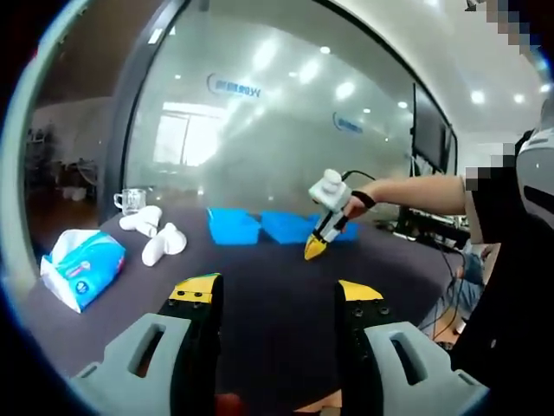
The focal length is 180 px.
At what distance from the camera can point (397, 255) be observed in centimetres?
47.6

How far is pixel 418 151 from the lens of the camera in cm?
67.3

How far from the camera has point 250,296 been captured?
24.0 cm

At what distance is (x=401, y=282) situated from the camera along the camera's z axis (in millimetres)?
311

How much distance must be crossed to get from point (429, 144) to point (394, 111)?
0.544 metres

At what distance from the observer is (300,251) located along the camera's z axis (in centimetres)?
44.4

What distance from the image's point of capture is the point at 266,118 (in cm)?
72.9

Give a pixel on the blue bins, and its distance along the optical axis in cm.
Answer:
(232, 228), 41.1 cm

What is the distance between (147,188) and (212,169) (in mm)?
283

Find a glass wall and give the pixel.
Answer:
(260, 130)

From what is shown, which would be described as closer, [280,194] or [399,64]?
[280,194]

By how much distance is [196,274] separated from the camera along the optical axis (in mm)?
265

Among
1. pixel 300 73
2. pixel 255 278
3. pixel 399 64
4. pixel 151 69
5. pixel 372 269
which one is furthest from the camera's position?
pixel 399 64

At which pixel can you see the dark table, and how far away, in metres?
(277,286), 0.280 metres

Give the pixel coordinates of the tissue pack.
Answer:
(82, 267)

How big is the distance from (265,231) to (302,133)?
19.83 inches

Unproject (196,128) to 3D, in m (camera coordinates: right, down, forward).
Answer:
(-0.330, -0.280, 0.621)

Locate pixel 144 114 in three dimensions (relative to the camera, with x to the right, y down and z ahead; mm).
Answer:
(-537, -337, 511)

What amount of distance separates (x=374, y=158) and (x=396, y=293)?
996mm

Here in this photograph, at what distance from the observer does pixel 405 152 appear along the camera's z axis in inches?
49.03

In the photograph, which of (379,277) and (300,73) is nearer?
(379,277)
